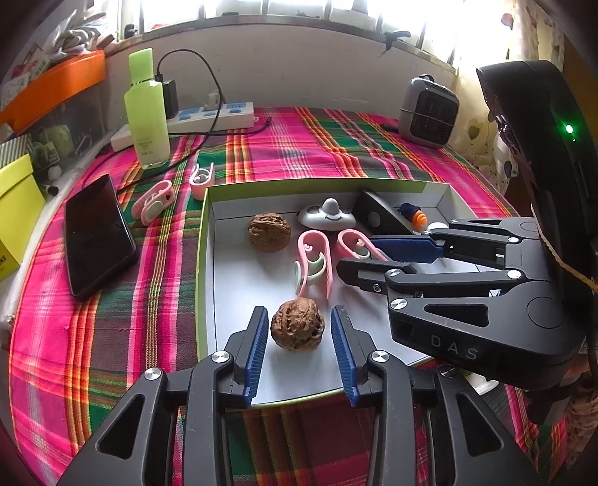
(1) Please determine how far apart the spot at pixel [313, 261] and the spot at pixel [196, 237] are. In cm, please. Round it.
Solution: 10 centimeters
(2) Please determine how far apart the spot at pixel [224, 166] and the spot at pixel [446, 142] are. In cm, please. Round it.
Solution: 42 centimeters
(3) Please determine how far apart the spot at pixel [167, 156] and the spot at pixel [286, 446] are. In cm, please. Round it.
Solution: 32 centimeters
(4) Does the spot at pixel [286, 446] appear deeper in the image than the spot at pixel [313, 261]?
Solution: no
(5) From this vantage point, how far off is the spot at pixel [224, 166]? In cm, please. Round it.
Solution: 24 centimeters
(6) Distance from camera: which is greater, the spot at pixel [446, 142] or the spot at pixel [196, 237]?
Solution: the spot at pixel [446, 142]
(7) Does the spot at pixel [102, 263] lie farther from the camera than the spot at pixel [167, 156]?
Solution: no
